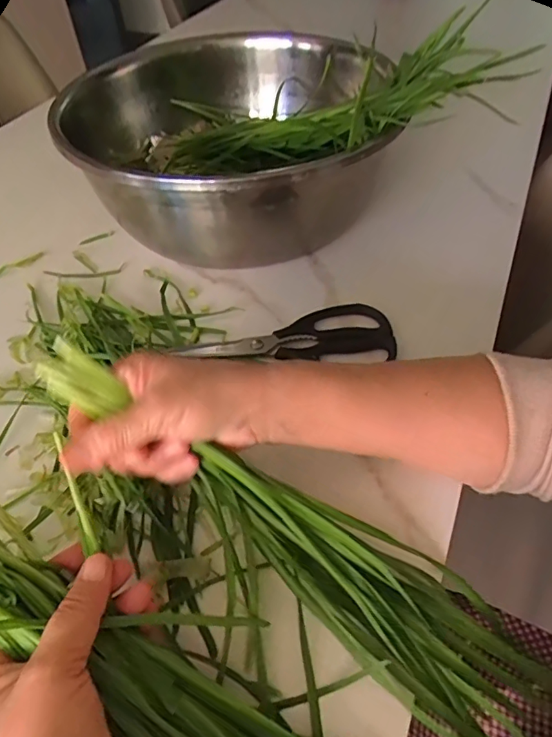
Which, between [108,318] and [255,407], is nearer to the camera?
[255,407]

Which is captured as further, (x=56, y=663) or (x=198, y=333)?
(x=198, y=333)

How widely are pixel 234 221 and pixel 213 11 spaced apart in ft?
3.111

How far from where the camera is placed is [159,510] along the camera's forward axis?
13.87 inches

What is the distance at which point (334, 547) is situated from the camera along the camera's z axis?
30.7 centimetres

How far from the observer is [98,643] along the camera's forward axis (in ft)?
0.821

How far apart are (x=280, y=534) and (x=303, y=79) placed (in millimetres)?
582

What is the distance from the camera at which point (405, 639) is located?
0.941 feet

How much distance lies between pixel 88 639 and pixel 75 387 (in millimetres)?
131

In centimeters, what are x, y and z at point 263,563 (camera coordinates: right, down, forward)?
(-0.8, 12.2, 31.3)

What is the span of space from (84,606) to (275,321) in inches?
11.75

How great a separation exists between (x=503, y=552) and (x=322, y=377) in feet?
2.915

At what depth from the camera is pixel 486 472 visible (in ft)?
1.104

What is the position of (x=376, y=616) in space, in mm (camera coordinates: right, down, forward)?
(59, 146, 292)

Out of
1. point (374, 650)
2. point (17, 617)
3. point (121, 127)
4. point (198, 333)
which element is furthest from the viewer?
point (121, 127)

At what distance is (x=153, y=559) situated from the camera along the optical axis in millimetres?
326

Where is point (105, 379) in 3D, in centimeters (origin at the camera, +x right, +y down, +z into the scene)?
(-10.0, 0.7, 29.2)

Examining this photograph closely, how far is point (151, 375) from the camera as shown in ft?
0.956

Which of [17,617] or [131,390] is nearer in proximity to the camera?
[17,617]

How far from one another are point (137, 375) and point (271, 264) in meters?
0.267

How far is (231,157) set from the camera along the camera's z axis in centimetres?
57.1

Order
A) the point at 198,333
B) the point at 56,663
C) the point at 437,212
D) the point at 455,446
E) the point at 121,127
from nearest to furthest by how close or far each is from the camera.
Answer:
the point at 56,663 < the point at 455,446 < the point at 198,333 < the point at 121,127 < the point at 437,212

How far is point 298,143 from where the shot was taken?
20.60 inches
